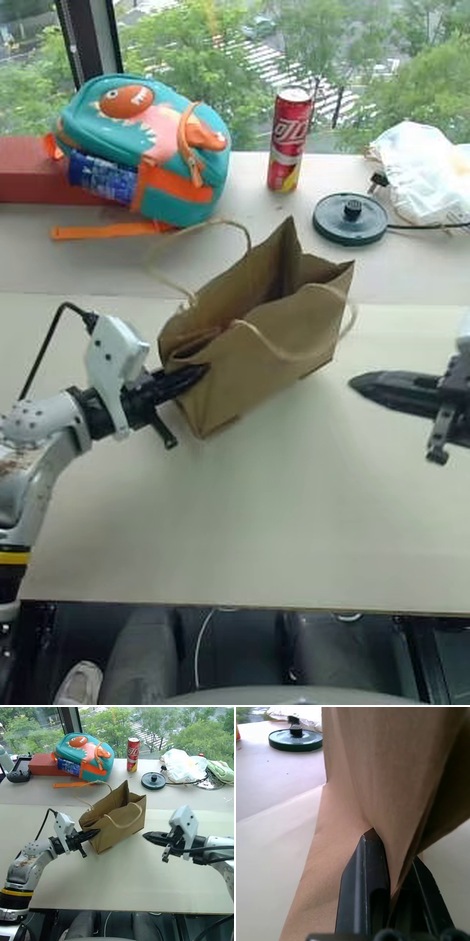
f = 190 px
- How far from the camera would you say the surface at [465, 817] is (mm)? Use a full sentence.
- The surface at [465, 817] is at a depth of 65 mm.
- camera-to-surface at [262, 848] minus camera-to-surface at [417, 772] (mm)? Use a full sentence.
- Along the optical axis, the surface at [262, 848] lies beyond the surface at [417, 772] by 140 mm.
- Depth estimate for the surface at [285, 755], please. (in mm) Use a full sentence.
- The depth of the surface at [285, 755] is 396 mm.
- I want to know how far the surface at [349, 865] is from the camera. (in mm) Use a full sentence.
- Measured from the camera, the surface at [349, 865] is 70 mm away.
- As seen in the photo, which lies farther from the camera: the surface at [460, 750] or the surface at [295, 752]? Use a full sentence.
- Seen from the camera, of the surface at [460, 750] and the surface at [295, 752] the further one is the surface at [295, 752].
